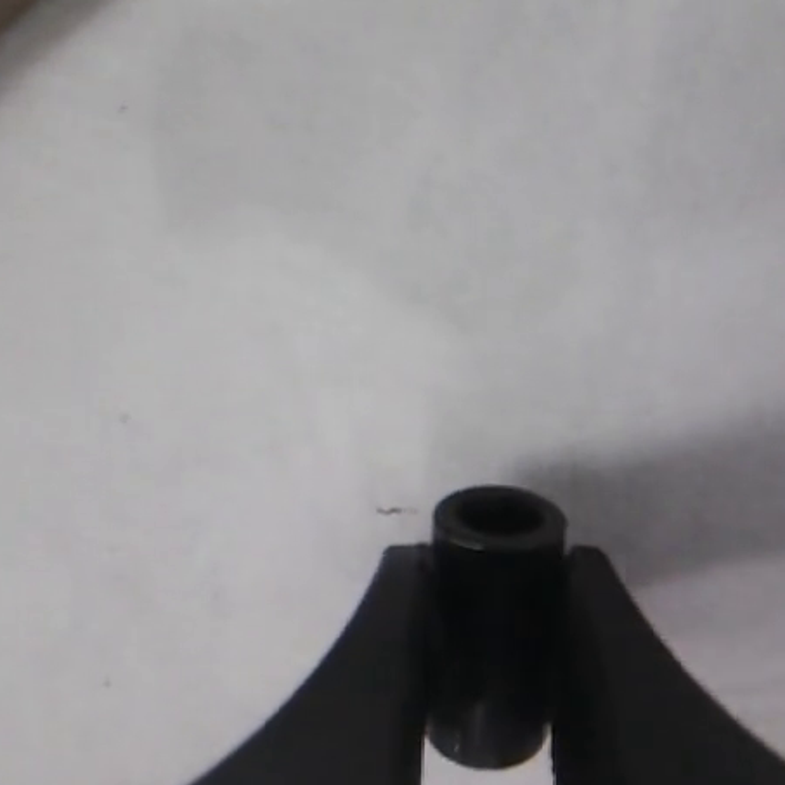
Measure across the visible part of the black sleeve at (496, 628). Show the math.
Real size: about 3.7 cm
Endpoints: (495, 768), (499, 486)
Size in pixels = sqrt((499 - 495)^2 + (768 - 486)^2) = 282 px
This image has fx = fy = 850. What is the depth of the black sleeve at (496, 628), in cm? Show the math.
Depth = focal length * real size / size in pixels = 850 * 3.7 / 282 = 11.2 cm
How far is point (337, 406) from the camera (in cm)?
13.5
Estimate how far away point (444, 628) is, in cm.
11.0
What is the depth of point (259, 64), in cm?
12.2
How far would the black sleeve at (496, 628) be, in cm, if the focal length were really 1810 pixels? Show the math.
Depth = focal length * real size / size in pixels = 1810 * 3.7 / 282 = 23.7 cm
